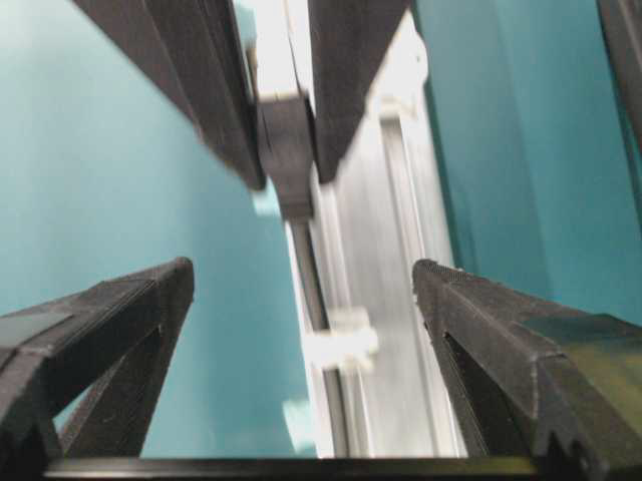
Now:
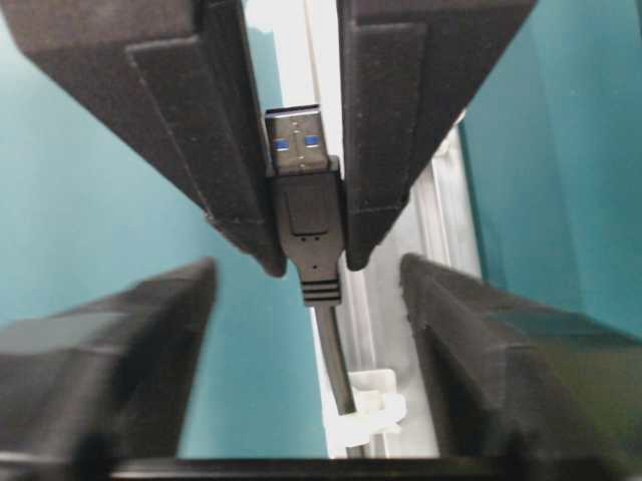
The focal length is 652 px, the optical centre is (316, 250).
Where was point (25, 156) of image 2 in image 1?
[26, 121]
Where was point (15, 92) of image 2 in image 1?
[17, 62]
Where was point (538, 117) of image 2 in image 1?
[501, 85]
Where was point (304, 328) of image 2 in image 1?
[285, 278]
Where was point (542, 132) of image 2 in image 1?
[505, 99]
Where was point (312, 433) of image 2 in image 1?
[292, 374]
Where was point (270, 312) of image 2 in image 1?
[253, 263]
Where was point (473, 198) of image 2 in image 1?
[442, 159]
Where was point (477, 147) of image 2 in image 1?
[445, 112]
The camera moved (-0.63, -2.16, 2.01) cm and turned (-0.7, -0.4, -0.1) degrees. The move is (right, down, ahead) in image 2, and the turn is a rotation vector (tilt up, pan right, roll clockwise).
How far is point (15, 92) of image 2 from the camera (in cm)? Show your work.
Match in image 1: (17, 62)
Lens distortion: small
With the camera's turn undone = (17, 62) rotated by (0.7, 0.4, 0.1) degrees = (22, 53)
Shift in y = 53 − 92 = -39 px
Pixels from centre = 53 − 250 = -197 px
Depth = (focal length × move down − pixels from centre × move ahead) ÷ shift = (652 × (-2.16) − (-197) × 2.01) ÷ (-39) = (-1408.32 − (-395.97)) ÷ (-39) = -1012.35 ÷ (-39) = 26.0 cm
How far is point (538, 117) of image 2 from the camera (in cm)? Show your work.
Match in image 1: (501, 85)
Lens distortion: small
With the camera's turn undone = (501, 85) rotated by (0.7, 0.4, 0.1) degrees = (507, 76)
Shift in y = 76 − 117 = -41 px
Pixels from centre = 76 − 250 = -174 px
Depth = (focal length × move down − pixels from centre × move ahead) ÷ shift = (652 × (-2.16) − (-174) × 2.01) ÷ (-41) = (-1408.32 − (-349.74)) ÷ (-41) = -1058.58 ÷ (-41) = 25.8 cm
